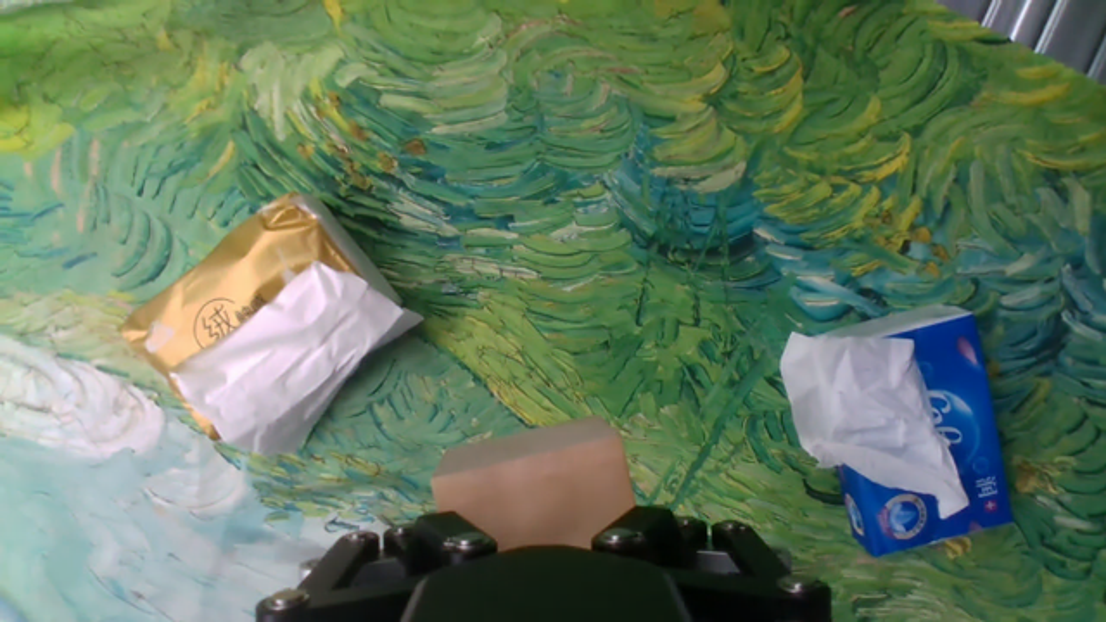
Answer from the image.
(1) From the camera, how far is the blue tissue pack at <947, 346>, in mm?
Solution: Measured from the camera, the blue tissue pack at <947, 346> is 470 mm away.
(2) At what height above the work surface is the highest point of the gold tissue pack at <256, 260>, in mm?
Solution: The top of the gold tissue pack at <256, 260> is 56 mm above the work surface.
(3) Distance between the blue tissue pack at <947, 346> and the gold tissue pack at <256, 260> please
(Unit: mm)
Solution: The actual distance between the blue tissue pack at <947, 346> and the gold tissue pack at <256, 260> is close to 409 mm.
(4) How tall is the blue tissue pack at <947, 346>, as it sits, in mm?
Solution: As it sits, the blue tissue pack at <947, 346> is 48 mm tall.
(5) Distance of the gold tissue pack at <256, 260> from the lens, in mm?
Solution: In camera coordinates, the gold tissue pack at <256, 260> has a depth of 444 mm.
